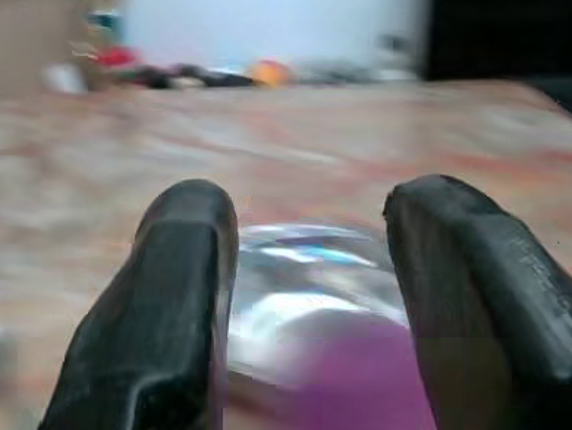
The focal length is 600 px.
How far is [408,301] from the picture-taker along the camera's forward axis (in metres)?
0.097

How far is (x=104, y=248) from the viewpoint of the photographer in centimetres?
40.8

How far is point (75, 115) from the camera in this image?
2.726 ft

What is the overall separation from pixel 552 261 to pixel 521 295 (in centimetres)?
1.1

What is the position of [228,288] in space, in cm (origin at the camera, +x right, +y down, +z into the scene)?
(-0.8, 0.9, 7.4)

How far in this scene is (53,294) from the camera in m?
0.352

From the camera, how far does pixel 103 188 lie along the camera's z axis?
20.68 inches

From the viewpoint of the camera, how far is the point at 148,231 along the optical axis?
7.6 cm

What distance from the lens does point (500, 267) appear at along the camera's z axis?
68 mm

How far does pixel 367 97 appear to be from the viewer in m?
0.899

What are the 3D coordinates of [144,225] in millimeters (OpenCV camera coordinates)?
(-20, 2, 81)

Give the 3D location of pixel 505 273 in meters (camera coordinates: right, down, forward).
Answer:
(0.024, 0.007, 0.067)

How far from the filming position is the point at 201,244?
0.071 m
